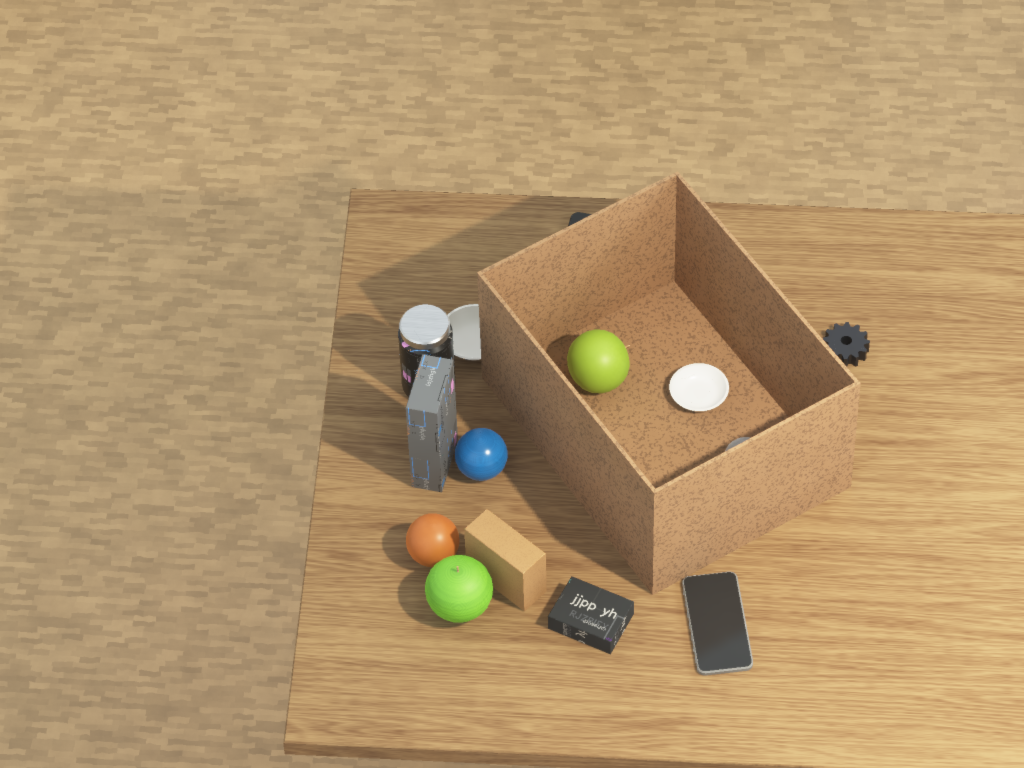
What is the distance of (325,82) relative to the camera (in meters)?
6.118

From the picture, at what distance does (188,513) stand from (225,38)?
3.198 ft

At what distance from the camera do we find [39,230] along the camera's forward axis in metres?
5.941

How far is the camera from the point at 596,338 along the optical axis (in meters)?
4.659

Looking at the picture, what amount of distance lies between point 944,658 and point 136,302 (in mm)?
1848

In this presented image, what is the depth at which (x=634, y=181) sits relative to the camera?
5975 millimetres

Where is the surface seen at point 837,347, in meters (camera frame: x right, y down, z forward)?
(0.420, -0.047, 4.723)

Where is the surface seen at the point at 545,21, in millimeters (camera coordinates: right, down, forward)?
(57, -614, 6189)

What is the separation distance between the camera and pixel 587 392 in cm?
470.9

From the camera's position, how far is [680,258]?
4759 millimetres

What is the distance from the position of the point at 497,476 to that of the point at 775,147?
5.030 ft

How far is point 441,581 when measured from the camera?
14.626ft

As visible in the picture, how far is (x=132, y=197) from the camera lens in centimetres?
597.8

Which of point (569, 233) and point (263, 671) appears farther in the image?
point (263, 671)

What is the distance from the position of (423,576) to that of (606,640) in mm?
255

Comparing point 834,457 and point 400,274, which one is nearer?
point 834,457
